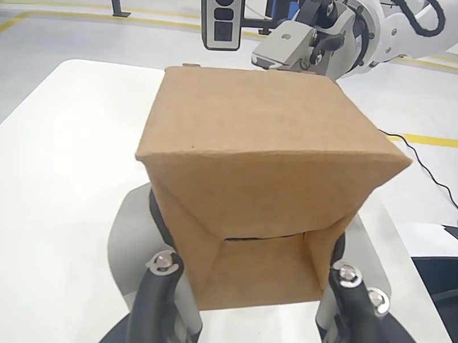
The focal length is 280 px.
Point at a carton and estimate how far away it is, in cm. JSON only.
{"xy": [255, 128], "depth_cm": 7.9}
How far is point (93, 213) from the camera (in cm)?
32.2
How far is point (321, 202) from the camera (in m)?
0.090
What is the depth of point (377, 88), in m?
2.272
